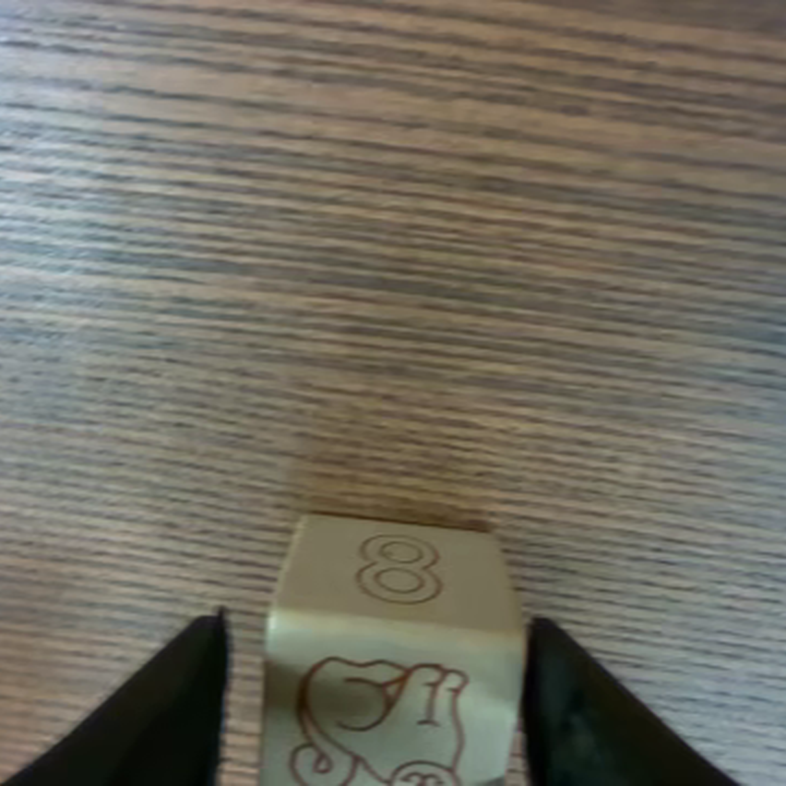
Teleop question: on the wrist feed, do I drive up or down to aim at the pale wooden cube? Answer: In image space, the end effector points at the pale wooden cube after moving up.
